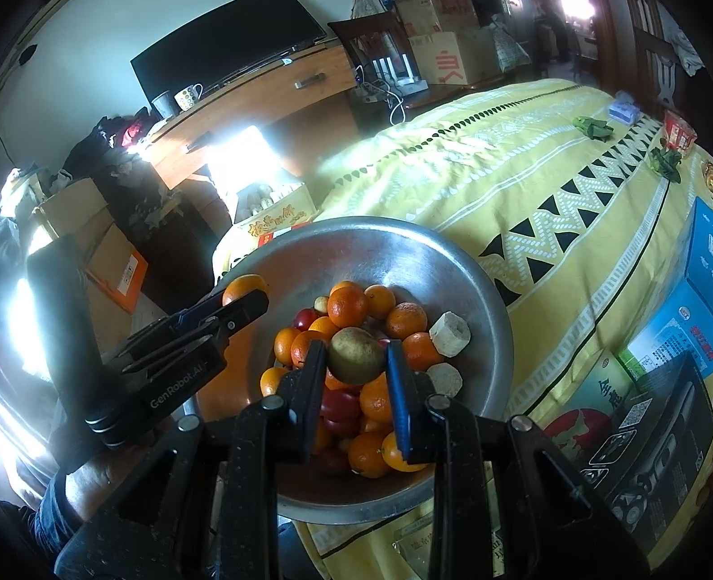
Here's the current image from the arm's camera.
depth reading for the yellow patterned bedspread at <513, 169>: 39.0 centimeters
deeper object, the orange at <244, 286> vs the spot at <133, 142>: the spot at <133, 142>
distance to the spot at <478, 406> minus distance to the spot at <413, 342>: -6.5 centimeters
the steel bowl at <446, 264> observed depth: 25.4 centimeters
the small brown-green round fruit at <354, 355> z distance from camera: 11.2 centimeters
